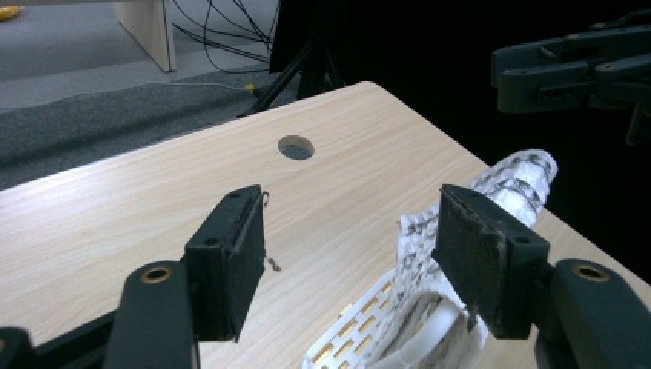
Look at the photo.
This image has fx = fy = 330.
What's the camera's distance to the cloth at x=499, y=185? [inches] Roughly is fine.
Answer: 7 in
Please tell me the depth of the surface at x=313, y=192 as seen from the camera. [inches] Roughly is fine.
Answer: 16 in
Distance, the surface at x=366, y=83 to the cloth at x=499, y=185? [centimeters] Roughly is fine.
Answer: 47 cm
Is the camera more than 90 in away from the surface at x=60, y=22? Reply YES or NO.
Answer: NO
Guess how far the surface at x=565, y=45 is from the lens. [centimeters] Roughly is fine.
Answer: 20 cm
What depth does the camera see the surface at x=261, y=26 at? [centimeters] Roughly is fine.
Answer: 196 cm
